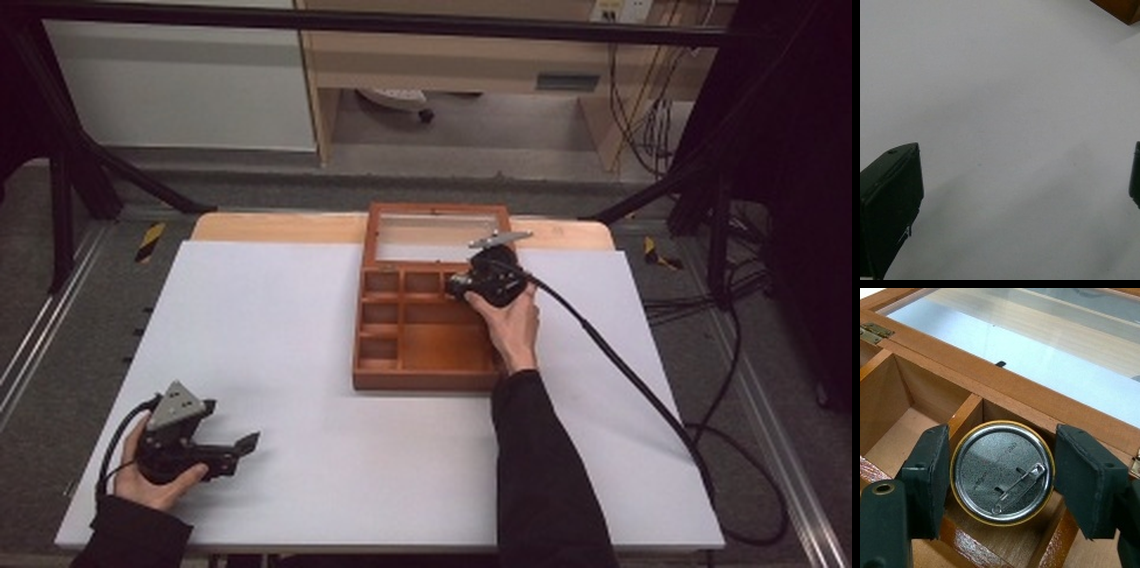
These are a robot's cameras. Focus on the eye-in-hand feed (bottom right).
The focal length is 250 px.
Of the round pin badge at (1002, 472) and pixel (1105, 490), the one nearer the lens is pixel (1105, 490).
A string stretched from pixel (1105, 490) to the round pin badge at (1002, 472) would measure 4 cm.
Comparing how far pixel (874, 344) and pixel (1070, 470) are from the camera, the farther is pixel (874, 344).
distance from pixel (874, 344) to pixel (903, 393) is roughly 4 cm
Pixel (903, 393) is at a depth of 17 cm.
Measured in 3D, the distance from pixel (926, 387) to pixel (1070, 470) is 10 cm.
